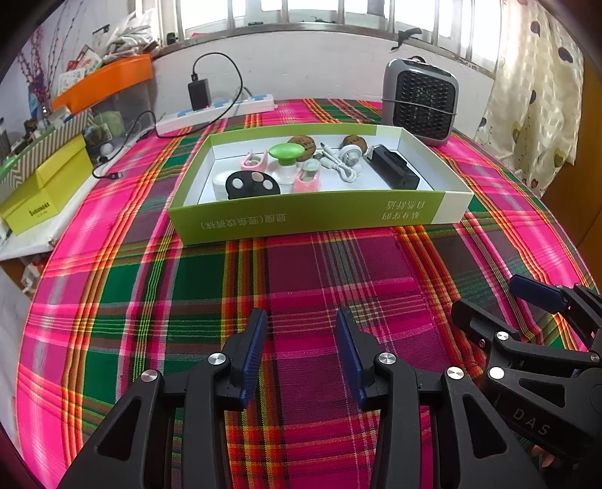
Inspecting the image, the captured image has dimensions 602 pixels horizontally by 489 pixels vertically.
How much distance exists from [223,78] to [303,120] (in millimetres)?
323

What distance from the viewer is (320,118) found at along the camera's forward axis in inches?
13.93

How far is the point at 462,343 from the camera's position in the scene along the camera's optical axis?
11.0 centimetres

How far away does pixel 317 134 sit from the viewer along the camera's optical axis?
243 millimetres

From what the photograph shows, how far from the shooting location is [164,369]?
0.344ft

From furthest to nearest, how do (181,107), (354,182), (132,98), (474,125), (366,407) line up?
(474,125), (181,107), (132,98), (354,182), (366,407)

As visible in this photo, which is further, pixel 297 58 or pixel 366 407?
pixel 297 58

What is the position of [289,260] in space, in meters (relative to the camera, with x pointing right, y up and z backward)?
(-0.007, -0.003, -0.154)

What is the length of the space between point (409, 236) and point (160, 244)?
20.1 centimetres

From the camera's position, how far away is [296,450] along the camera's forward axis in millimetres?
81

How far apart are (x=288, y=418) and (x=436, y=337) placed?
95 millimetres

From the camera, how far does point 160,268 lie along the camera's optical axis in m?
0.15

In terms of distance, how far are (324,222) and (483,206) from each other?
19.9 cm

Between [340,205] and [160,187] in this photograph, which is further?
[160,187]

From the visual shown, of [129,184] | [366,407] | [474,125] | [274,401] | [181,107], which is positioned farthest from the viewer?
[474,125]

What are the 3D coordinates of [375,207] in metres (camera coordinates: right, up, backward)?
(0.052, 0.034, -0.152)

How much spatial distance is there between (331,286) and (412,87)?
0.980 ft

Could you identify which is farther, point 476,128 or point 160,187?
point 476,128

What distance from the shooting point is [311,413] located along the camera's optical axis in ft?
0.31

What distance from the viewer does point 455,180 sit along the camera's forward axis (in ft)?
0.56

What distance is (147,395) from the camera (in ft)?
0.17

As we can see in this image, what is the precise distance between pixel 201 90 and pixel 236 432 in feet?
1.70

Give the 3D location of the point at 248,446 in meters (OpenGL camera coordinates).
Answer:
(-0.025, -0.092, -0.082)
